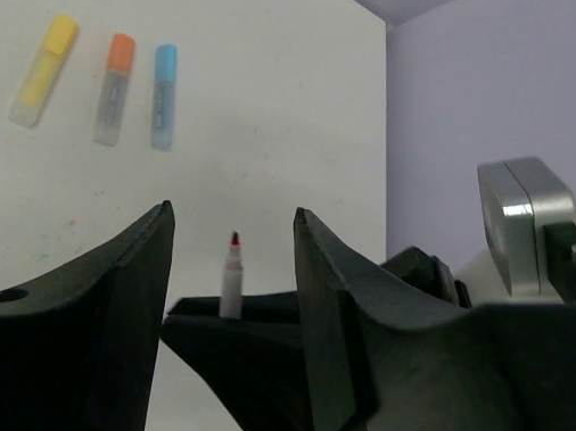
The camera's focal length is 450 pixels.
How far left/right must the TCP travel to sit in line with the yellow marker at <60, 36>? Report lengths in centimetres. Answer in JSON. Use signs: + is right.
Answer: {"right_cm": -18.4}
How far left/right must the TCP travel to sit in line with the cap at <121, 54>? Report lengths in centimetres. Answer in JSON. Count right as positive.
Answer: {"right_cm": -13.5}
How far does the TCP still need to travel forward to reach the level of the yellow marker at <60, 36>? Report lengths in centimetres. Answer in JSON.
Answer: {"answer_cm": 28.6}
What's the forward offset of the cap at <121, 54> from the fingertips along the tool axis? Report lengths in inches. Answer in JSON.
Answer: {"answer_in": 11.9}
